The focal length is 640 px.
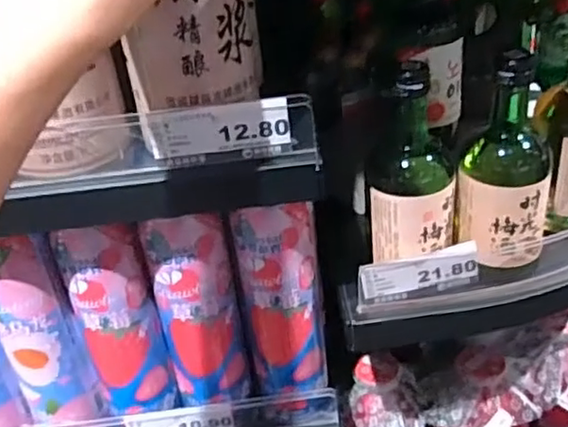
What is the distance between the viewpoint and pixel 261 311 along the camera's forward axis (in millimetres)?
522

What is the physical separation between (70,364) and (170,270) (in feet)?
0.442

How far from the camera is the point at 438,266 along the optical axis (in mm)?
494

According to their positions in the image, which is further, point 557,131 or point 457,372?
point 457,372

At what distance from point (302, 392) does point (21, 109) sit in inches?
15.70

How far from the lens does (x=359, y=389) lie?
663mm

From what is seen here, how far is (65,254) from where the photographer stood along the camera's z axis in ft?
1.588

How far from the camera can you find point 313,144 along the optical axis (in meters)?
0.428

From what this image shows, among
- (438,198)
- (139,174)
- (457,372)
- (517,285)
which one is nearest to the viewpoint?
(139,174)

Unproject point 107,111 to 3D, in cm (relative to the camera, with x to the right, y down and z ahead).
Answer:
(-11.8, -6.8, 43.2)

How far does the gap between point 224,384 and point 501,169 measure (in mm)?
293

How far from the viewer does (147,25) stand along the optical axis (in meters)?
0.385

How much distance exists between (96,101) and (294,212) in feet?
0.520

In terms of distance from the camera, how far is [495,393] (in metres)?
0.655

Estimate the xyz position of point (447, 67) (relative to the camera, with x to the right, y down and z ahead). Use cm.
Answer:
(14.4, -12.8, 55.4)

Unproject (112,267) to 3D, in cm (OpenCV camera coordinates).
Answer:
(-12.7, 4.0, 48.5)

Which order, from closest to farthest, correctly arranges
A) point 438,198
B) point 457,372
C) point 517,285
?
point 438,198 → point 517,285 → point 457,372

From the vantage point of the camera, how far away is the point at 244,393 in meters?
0.581

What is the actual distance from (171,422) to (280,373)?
10.6cm

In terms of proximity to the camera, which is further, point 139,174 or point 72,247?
point 72,247

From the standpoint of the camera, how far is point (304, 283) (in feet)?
1.658

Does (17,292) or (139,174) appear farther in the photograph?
(17,292)

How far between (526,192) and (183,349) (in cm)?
29.9
